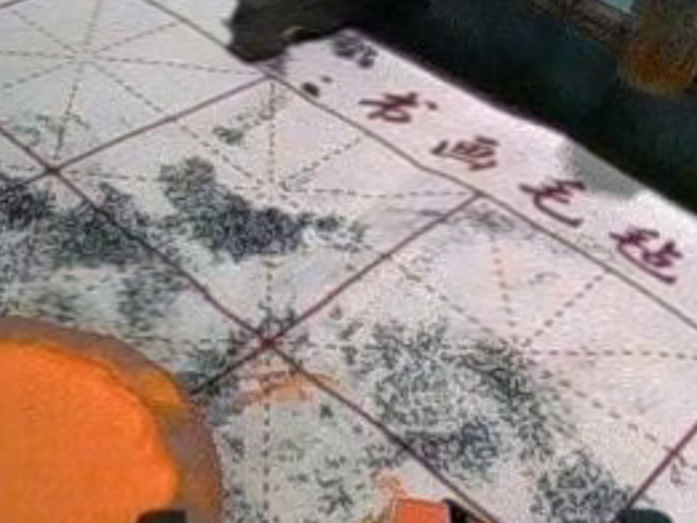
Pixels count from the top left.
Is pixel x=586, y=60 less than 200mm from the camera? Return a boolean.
false
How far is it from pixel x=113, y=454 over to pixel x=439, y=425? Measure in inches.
approx. 3.3in
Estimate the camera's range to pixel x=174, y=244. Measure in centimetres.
approx. 31.6cm
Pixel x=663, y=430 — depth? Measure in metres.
approx. 0.280m
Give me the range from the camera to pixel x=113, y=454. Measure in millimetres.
approx. 238mm
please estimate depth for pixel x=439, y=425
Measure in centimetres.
approx. 27.6cm
